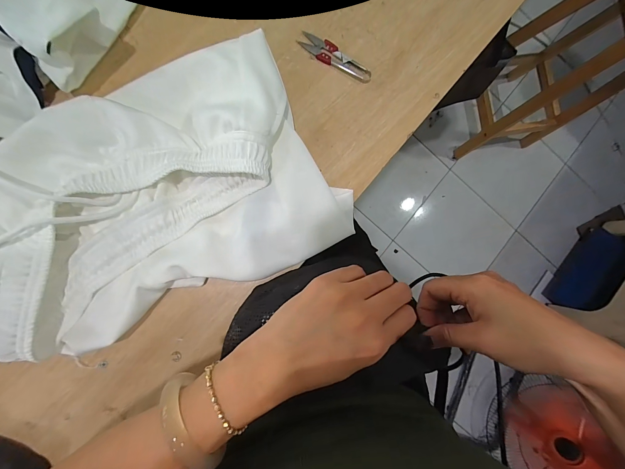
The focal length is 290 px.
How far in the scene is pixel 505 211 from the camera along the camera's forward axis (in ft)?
4.061

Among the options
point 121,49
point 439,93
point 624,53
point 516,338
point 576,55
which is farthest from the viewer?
point 576,55

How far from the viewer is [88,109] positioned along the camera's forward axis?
0.298 m

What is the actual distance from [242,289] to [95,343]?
0.526ft

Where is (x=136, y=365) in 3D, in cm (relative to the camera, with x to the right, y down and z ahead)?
(-20.4, 15.1, 33.7)

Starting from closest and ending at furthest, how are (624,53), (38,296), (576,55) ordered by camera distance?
(38,296)
(624,53)
(576,55)

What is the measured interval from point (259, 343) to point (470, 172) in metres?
1.268

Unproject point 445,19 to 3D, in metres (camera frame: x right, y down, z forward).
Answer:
(0.181, -0.294, 0.400)

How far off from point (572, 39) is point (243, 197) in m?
1.270

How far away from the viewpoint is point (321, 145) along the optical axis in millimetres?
373

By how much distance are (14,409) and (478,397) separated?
1.382 m

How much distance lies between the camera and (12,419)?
1.036 feet

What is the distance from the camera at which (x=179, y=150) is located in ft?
1.050

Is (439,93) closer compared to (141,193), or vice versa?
(141,193)

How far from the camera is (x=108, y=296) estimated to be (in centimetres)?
31.1

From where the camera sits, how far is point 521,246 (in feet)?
4.099

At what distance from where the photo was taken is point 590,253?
3.951 feet

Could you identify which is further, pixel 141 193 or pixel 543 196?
pixel 543 196

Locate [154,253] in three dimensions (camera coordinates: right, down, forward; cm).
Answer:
(-17.3, 2.0, 31.8)

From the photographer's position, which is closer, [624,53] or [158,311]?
[158,311]

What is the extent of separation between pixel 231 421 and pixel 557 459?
45.74 inches

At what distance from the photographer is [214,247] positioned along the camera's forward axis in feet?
1.044

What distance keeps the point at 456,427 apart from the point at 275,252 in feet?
4.202
